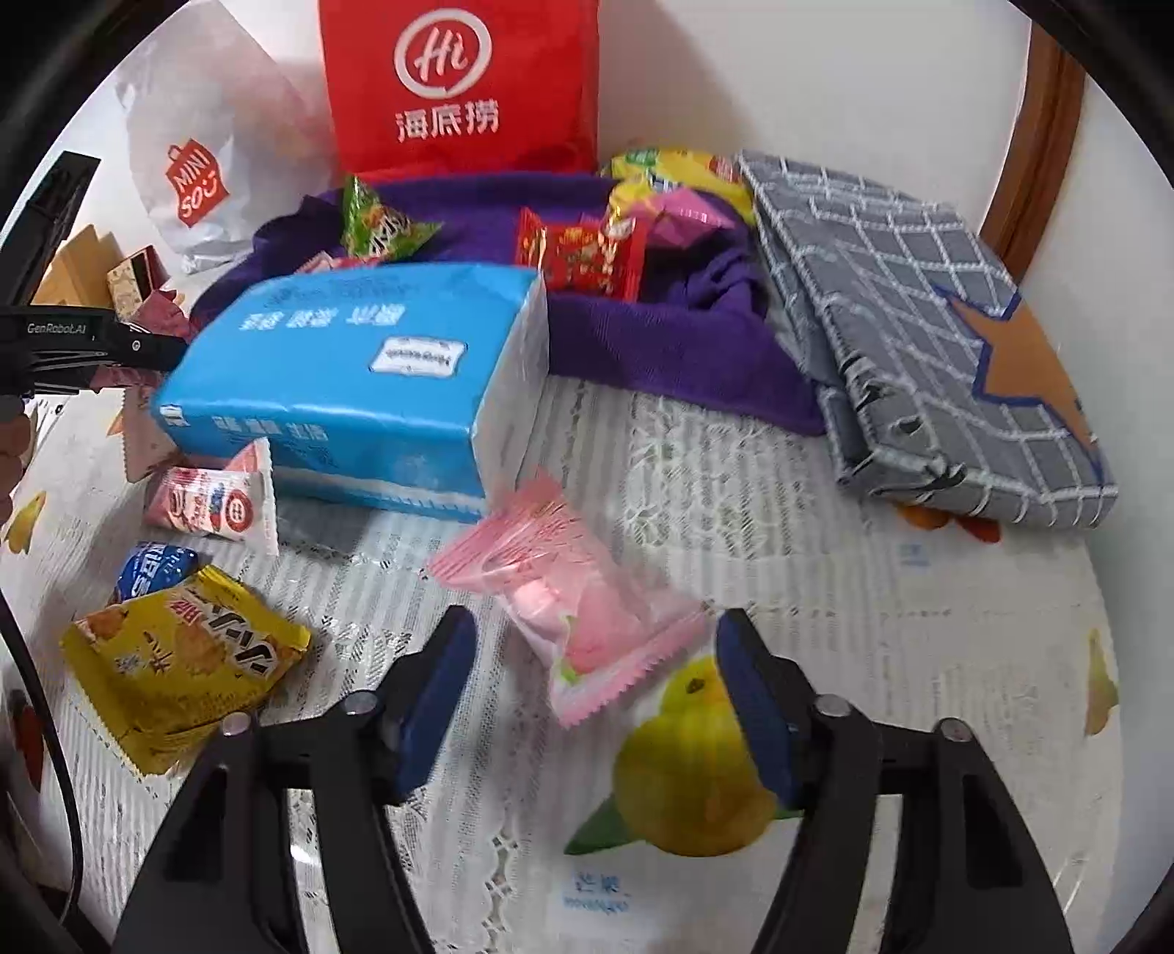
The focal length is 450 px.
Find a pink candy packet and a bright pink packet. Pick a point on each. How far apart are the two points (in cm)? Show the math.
Pink candy packet: at (596, 627), depth ≈ 12.2 cm
Bright pink packet: at (230, 501), depth ≈ 11.8 cm
Offset in the image plane ≈ 13.1 cm
Depth offset = 12.2 − 11.8 = 0.4 cm
Distance = √(offset in the image plane² + depth offset²) = √(13.1² + 0.4²) = 13.1 cm
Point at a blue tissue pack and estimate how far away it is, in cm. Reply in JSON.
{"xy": [393, 385], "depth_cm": 11.2}
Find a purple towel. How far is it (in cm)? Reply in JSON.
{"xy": [695, 339], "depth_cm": 17.4}
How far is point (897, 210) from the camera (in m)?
0.268
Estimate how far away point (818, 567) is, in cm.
15.1
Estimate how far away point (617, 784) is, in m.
0.109
